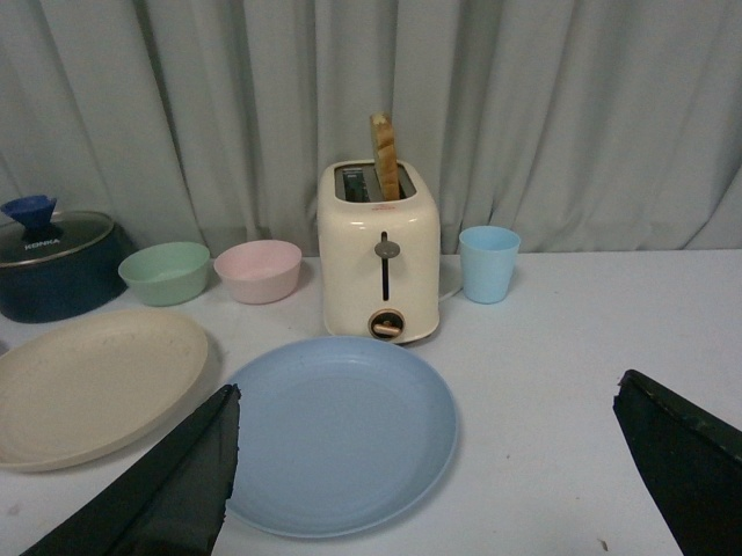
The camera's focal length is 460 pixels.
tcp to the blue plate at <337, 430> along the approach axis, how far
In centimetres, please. Roughly 22.2 centimetres ahead of the tips.
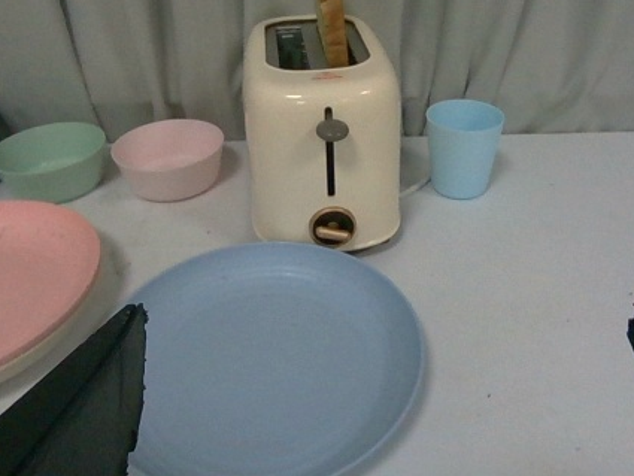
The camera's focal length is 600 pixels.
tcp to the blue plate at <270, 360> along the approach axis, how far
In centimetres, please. Roughly 22.5 centimetres ahead of the tips.
